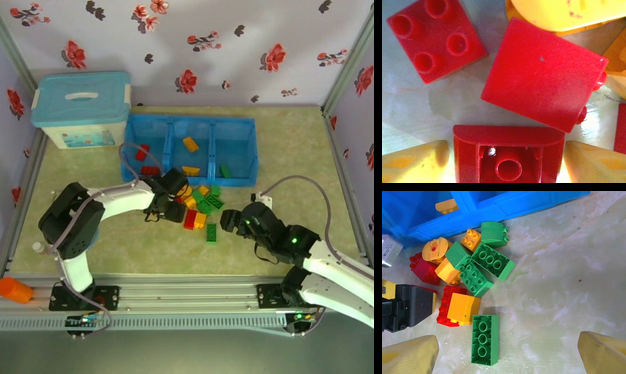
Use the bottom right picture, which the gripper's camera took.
Input: How much does the wrist need to advance for the fingertips to be even with the lone green brick seen at (484, 339)?
1) 158 mm 2) 84 mm
Output: 2
Input: In which lateral direction, left or right, does the lone green brick seen at (484, 339) sit relative to the gripper?
1) right 2) left
Output: 2
